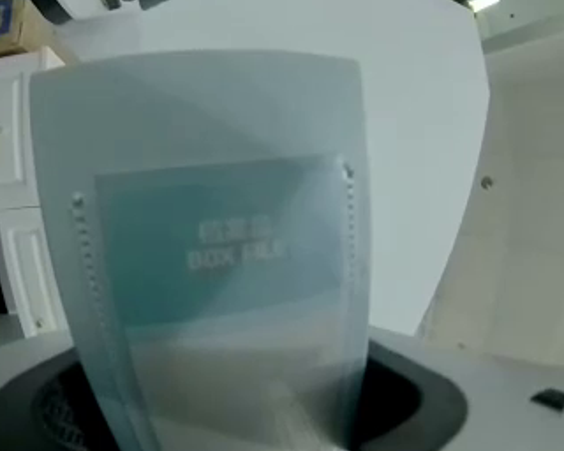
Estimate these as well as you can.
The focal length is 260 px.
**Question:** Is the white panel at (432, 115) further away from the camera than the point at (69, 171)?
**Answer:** yes

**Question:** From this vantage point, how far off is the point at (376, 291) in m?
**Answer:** approximately 1.68 metres

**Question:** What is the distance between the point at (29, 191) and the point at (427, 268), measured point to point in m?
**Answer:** approximately 2.22 metres

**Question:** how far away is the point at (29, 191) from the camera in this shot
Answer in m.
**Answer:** approximately 0.42 metres

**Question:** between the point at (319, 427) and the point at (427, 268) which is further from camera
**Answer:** the point at (427, 268)

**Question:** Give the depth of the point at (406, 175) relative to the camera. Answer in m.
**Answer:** approximately 1.58 metres

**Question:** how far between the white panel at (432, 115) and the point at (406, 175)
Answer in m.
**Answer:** approximately 0.48 metres

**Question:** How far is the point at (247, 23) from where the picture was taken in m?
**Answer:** approximately 1.06 metres

